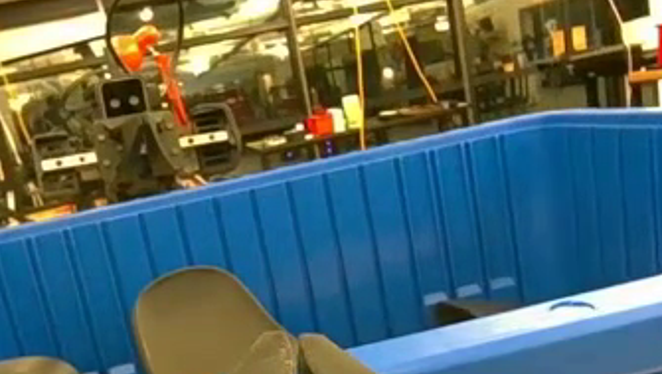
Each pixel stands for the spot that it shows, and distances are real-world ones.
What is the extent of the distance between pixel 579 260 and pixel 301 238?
0.769 feet

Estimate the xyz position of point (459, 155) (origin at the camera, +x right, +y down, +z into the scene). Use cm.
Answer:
(10.8, -2.6, 58.2)

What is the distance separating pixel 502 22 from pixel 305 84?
1.601 m

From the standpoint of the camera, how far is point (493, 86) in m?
5.191

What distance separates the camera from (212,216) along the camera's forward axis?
0.515 m

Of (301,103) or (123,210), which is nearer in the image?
(123,210)

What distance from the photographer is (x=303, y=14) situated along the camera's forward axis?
16.509 feet

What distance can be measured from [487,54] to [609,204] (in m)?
4.885

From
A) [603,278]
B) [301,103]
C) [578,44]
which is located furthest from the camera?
[301,103]

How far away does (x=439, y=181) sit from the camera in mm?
579

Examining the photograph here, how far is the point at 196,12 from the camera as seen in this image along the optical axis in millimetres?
4961

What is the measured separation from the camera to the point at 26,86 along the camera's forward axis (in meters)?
4.724

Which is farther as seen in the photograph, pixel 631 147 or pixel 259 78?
pixel 259 78

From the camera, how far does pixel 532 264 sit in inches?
23.56

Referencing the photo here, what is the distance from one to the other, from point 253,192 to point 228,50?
4594 millimetres

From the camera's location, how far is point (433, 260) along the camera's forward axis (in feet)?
1.908

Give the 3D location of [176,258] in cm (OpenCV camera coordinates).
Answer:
(-12.2, 5.6, 49.7)

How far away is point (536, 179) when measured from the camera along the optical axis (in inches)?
23.11

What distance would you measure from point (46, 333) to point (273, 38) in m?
4.706

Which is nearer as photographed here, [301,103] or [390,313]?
[390,313]

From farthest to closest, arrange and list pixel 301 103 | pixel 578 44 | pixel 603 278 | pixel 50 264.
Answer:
pixel 301 103
pixel 578 44
pixel 603 278
pixel 50 264

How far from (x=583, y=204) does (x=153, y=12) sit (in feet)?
15.852

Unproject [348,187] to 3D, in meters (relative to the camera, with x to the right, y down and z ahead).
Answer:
(0.013, 0.001, 0.556)
